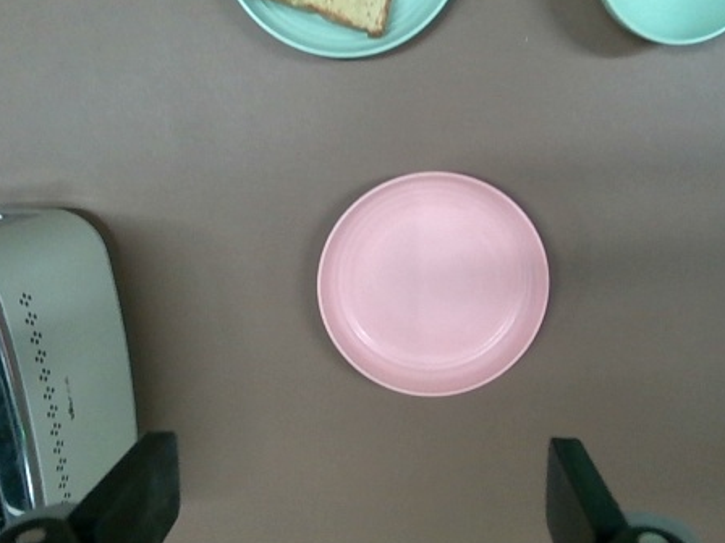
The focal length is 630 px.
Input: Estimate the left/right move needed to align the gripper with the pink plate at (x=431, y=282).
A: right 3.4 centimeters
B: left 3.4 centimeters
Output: A
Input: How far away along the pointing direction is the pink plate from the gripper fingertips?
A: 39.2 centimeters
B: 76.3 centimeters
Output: A
